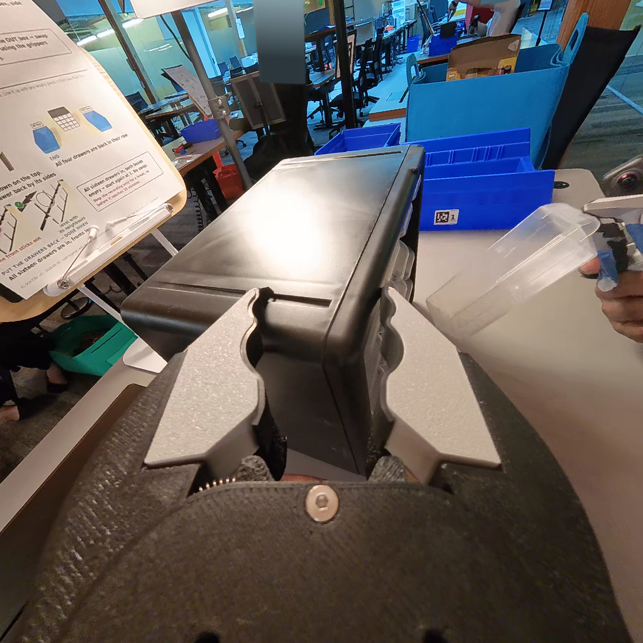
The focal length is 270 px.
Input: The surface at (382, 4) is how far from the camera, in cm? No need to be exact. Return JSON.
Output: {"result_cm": 462}
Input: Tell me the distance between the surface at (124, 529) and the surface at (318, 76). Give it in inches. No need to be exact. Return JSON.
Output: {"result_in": 188}
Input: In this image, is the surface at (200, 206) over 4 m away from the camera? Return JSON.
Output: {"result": false}
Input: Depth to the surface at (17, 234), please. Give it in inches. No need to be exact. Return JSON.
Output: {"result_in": 12}
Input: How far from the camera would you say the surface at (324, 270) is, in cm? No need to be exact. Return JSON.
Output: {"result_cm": 16}
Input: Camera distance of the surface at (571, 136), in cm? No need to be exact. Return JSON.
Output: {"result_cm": 102}
